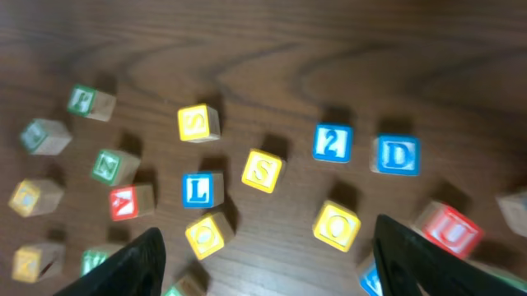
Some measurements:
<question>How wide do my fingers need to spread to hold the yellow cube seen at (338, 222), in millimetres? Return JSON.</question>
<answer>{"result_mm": 34}</answer>
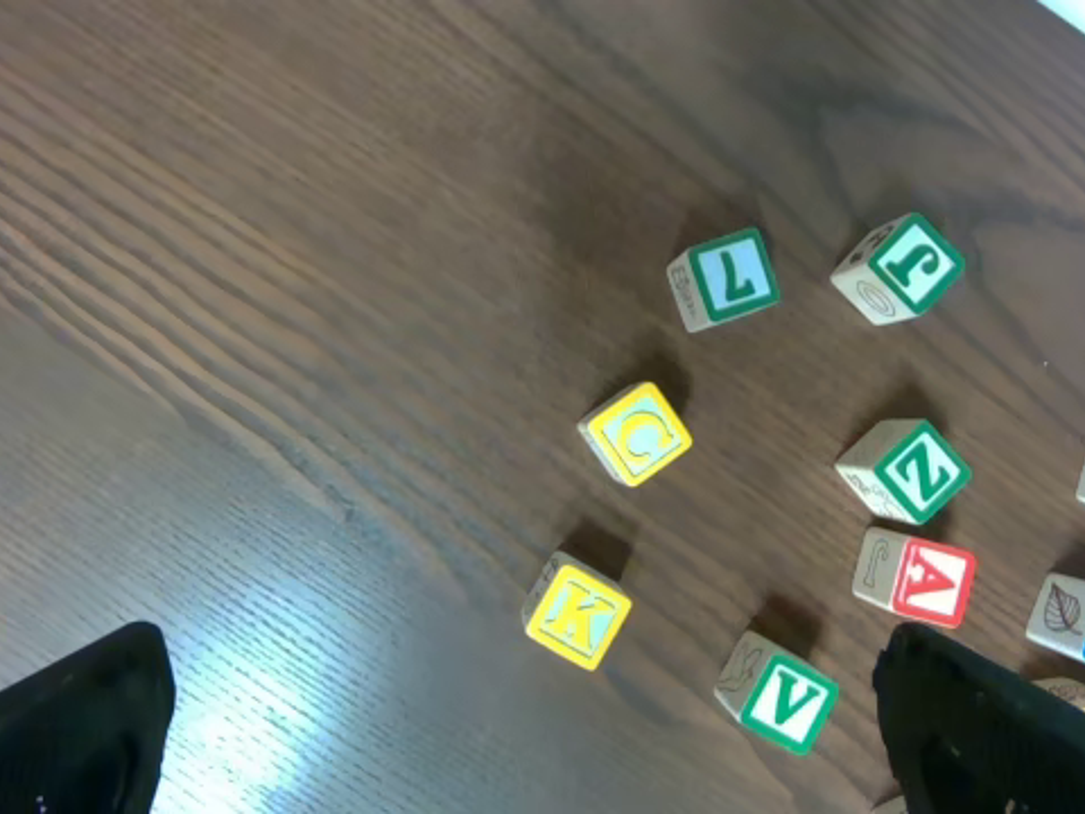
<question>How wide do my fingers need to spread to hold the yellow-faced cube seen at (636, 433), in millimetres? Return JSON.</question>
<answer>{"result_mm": 33}</answer>
